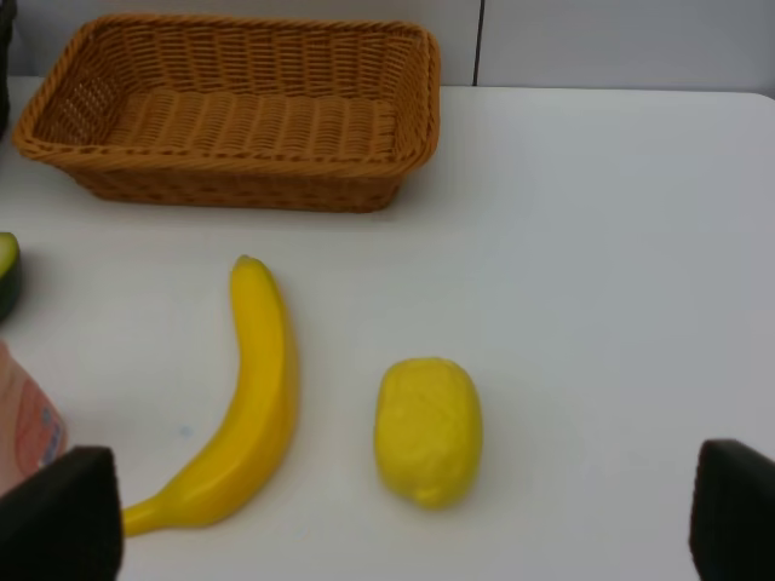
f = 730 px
1. How big is the sideways gap from the hand to the banana at (244, 454), and which way?
(A) 7.9 cm to the left
(B) 7.9 cm to the right
A
2. How big is the sideways gap from the hand to the yellow oval lemon at (429, 414), and which way?
1.8 cm to the right
3. How big is the sideways gap from the hand to the pink bottle at (33, 436), and which way?
(A) 19.0 cm to the right
(B) 19.0 cm to the left
B
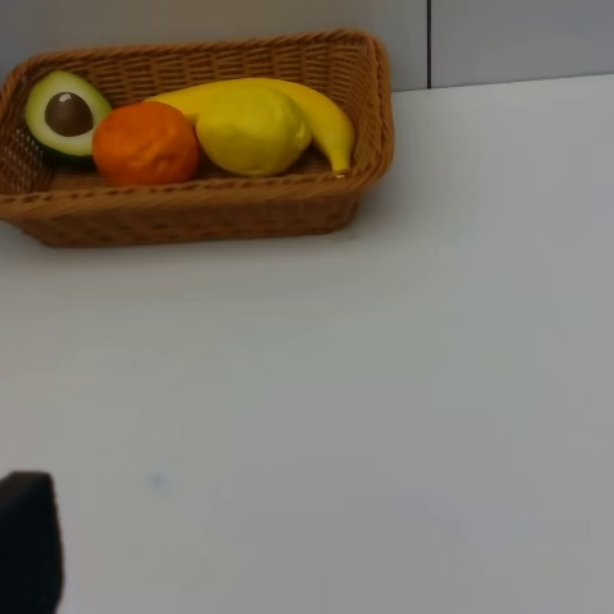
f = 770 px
4. How big is the sideways gap from the hand to the fruit basket at (65, 205), and which way?
(A) 18.1 cm to the left
(B) 18.1 cm to the right
A
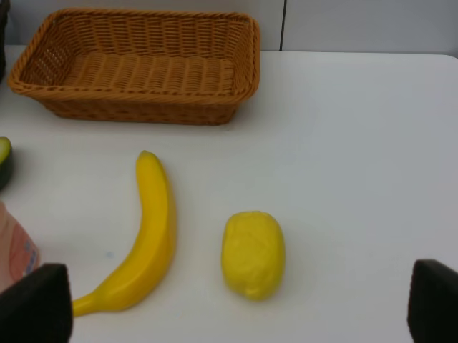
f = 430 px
5. How big is the sideways gap from the hand to the banana at (142, 271), and which way?
(A) 8.1 cm to the left
(B) 8.1 cm to the right
A
